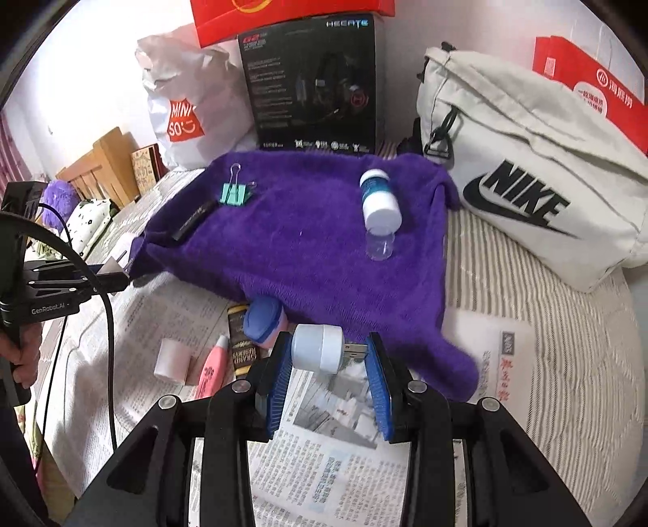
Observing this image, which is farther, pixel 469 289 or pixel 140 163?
pixel 140 163

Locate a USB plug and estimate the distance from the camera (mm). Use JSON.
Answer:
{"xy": [319, 348], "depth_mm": 110}

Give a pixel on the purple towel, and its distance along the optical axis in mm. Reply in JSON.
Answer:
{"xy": [307, 251], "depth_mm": 241}

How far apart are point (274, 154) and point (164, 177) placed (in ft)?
0.996

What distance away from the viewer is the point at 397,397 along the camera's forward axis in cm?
7.2

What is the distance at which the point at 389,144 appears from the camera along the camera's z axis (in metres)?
0.400

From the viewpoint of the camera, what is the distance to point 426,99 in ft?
0.729

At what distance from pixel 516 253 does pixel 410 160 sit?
17.0cm

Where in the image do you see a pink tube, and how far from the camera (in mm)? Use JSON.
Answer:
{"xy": [213, 369], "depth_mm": 168}

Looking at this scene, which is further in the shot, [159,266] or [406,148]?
[406,148]

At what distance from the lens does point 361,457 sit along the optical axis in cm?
13.3

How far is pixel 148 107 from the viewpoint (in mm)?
306

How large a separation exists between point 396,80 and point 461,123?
7.88 inches

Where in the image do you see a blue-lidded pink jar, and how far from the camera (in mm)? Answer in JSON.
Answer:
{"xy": [263, 320], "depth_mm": 165}

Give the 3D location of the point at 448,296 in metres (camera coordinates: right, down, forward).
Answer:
(0.106, 0.018, 0.202)

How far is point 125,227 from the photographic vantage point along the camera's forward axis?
0.332 meters

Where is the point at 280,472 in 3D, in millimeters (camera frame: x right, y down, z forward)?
(-33, 133, 128)

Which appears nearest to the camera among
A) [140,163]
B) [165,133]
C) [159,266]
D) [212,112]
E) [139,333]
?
[139,333]

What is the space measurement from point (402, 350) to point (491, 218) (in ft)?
0.647

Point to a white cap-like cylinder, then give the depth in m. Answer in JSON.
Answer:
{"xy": [173, 361], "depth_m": 0.160}

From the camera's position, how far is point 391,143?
39.9cm

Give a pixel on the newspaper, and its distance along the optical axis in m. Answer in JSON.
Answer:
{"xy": [344, 465], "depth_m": 0.130}

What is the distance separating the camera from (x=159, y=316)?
0.214 meters
